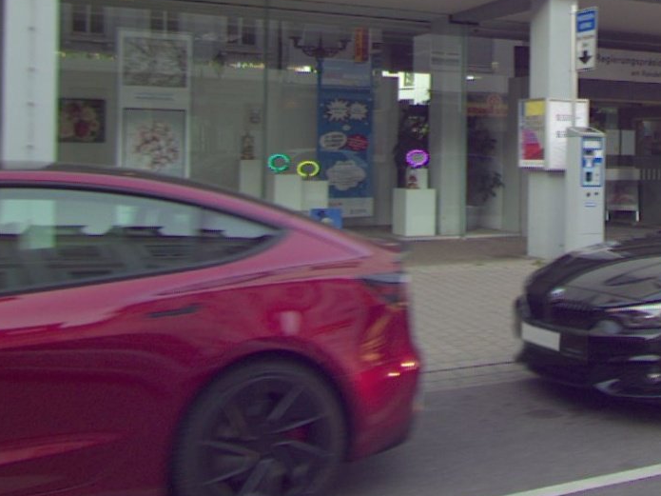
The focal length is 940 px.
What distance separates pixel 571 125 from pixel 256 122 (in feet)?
19.6

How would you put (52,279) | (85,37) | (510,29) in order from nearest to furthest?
(52,279) < (510,29) < (85,37)

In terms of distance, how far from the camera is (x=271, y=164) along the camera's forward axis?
569 inches

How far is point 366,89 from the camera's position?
616 inches

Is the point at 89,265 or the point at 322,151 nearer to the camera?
the point at 89,265

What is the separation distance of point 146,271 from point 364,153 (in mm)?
12000

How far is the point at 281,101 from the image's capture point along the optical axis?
1569 centimetres

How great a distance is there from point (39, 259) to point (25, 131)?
16.4 ft

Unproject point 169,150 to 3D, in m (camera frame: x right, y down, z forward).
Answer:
(-2.13, -1.29, 13.14)

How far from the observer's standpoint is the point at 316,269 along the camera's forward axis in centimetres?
406

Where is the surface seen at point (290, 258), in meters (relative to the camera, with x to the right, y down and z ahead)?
(-0.16, 0.04, 4.11)

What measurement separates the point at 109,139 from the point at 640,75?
28.4 ft

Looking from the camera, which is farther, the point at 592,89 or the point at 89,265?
the point at 592,89

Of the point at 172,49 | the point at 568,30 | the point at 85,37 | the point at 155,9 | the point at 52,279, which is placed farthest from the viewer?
the point at 85,37

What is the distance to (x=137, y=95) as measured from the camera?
12875mm

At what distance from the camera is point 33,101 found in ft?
31.9

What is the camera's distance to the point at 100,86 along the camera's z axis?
14.7 meters

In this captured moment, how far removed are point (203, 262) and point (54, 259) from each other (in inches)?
59.0

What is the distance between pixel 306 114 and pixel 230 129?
51.2 inches

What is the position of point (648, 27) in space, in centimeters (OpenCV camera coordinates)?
(554, -369, 1552)

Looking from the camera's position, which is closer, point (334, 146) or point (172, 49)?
point (172, 49)

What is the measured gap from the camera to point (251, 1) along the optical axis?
546 inches

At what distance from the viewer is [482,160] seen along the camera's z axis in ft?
52.0
